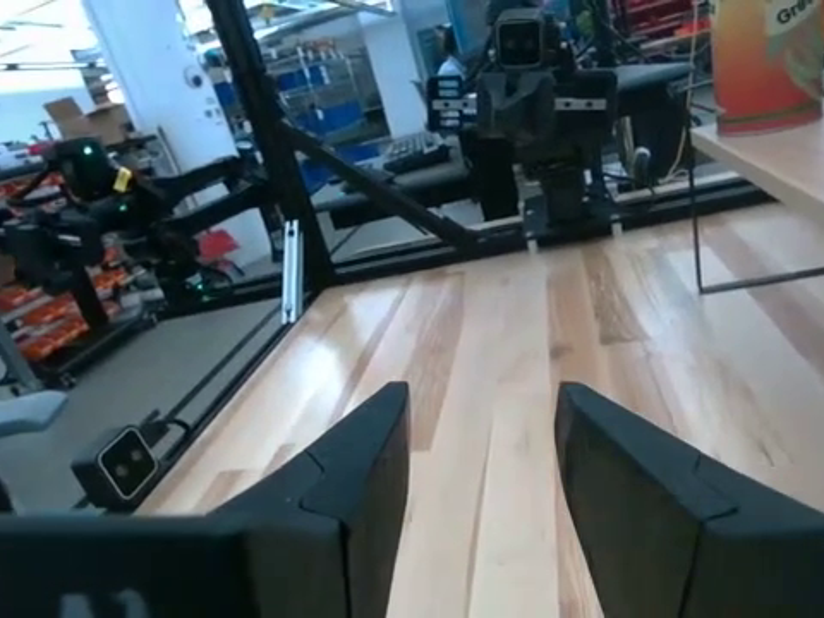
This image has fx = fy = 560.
left/right distance from the fingertips to the salmon can near (766, 31)
(in millimeters)
Answer: Right 203 mm
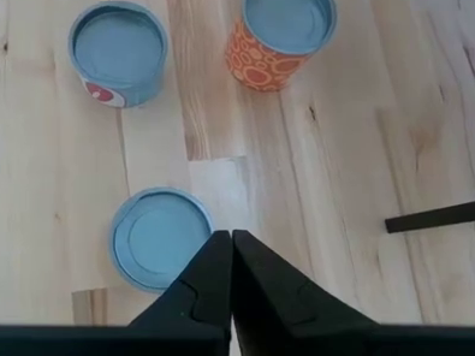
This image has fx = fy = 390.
left/right distance from the fingertips to the salmon can near (283, 29)
(in millimeters)
Answer: Right 48 mm
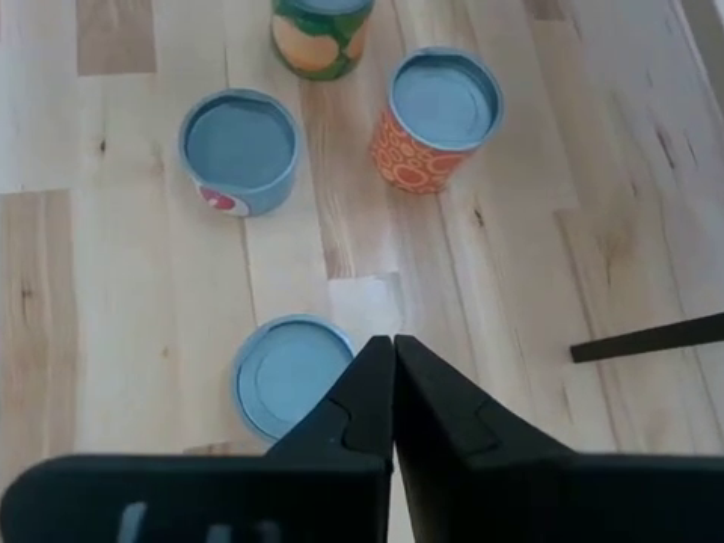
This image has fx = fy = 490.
left/right distance from the fingertips to the salmon can near (441, 115)
(in millimeters)
Answer: Right 41 mm
